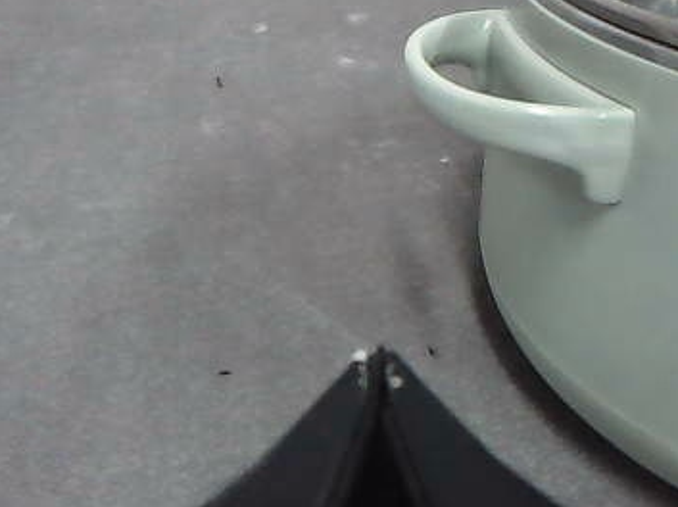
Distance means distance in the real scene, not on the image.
The distance from pixel 517,118 to pixel 129,123 is 0.322 meters.
The distance from pixel 517,379 to pixel 168,344 is 0.128 meters.
The distance from pixel 72,344 to pixel 214,31 is 0.306 meters.
Seen from the camera, pixel 517,379 lies at a depth of 0.300 meters.
